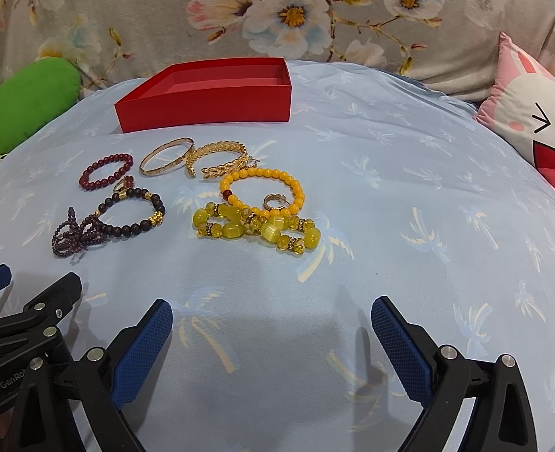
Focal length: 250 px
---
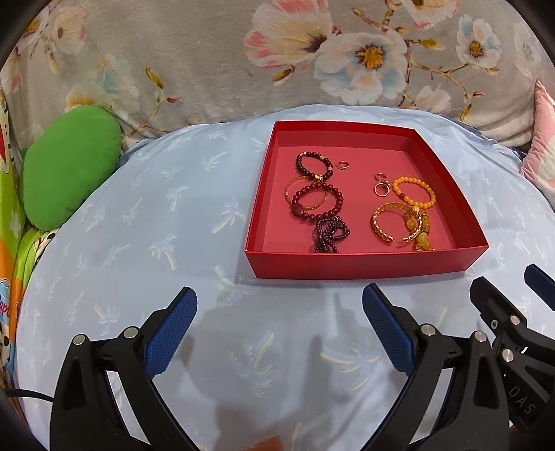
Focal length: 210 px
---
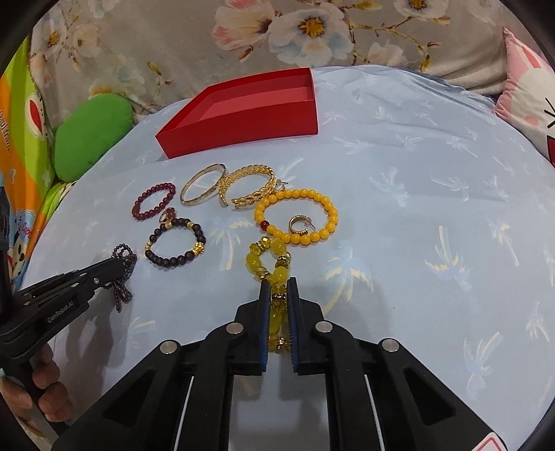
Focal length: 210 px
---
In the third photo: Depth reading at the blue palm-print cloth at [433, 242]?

about 13.5 centimeters

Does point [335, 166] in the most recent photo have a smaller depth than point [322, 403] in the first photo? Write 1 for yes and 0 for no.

0

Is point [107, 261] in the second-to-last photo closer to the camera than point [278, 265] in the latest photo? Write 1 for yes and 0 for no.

0

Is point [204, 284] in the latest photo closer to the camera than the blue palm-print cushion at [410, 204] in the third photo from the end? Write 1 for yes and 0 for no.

1

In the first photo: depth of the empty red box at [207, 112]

about 27.1 centimeters

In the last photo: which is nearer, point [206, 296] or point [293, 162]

point [206, 296]

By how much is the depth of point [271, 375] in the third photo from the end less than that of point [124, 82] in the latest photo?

34.6 centimeters

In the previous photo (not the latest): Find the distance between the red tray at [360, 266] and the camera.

about 16.3 centimeters

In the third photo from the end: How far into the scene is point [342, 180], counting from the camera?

about 21.0 centimeters

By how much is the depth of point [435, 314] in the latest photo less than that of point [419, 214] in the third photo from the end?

8.0 centimeters

